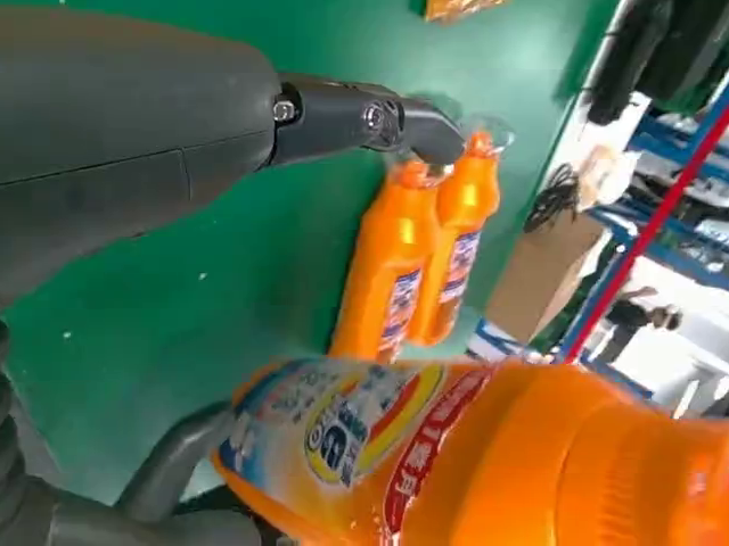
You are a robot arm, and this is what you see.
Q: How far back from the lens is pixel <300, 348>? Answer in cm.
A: 47.8 centimeters from the camera.
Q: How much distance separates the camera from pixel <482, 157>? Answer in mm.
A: Close to 448 millimeters.
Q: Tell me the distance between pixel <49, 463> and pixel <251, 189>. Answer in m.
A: It's about 0.223 meters.
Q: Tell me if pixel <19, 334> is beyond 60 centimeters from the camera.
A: No
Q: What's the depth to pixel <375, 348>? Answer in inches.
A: Roughly 18.4 inches from the viewpoint.
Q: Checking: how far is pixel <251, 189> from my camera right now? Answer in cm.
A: Maybe 31.5 centimeters.
